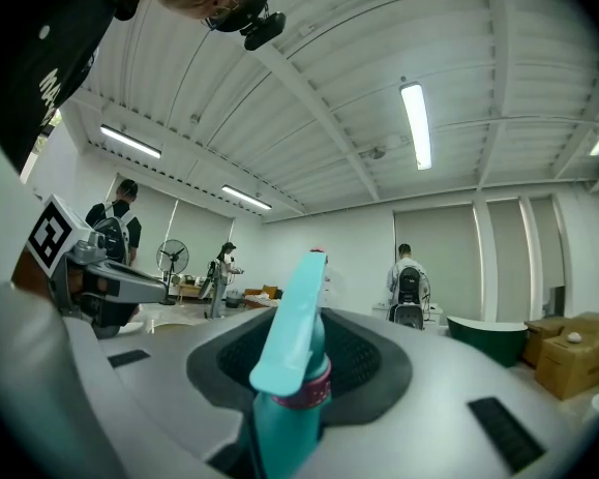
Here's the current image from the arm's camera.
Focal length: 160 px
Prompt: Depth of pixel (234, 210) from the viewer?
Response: Around 458.5 cm.

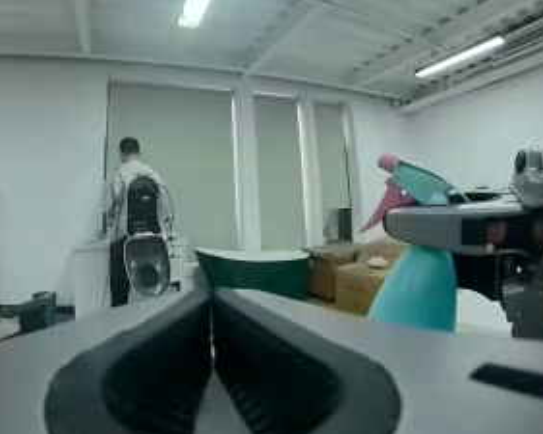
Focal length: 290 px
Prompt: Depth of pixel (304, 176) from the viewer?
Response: Around 392.2 cm.

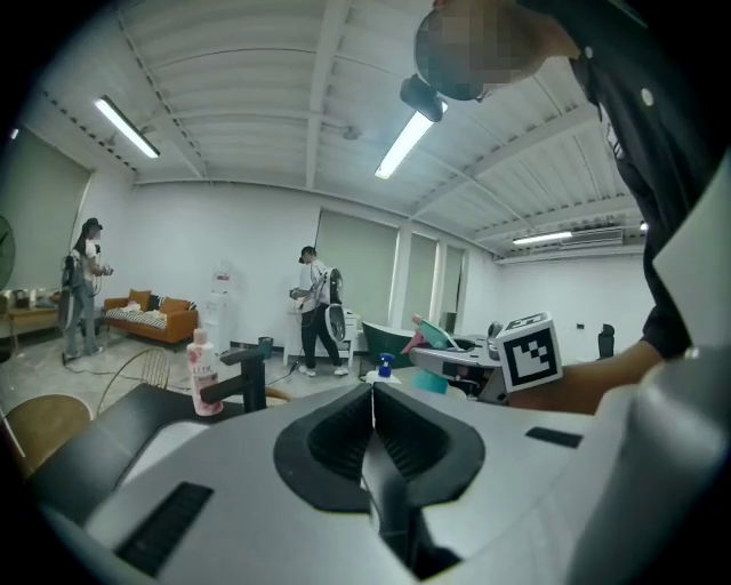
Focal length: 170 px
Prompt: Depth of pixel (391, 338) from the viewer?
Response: Around 244.6 cm.

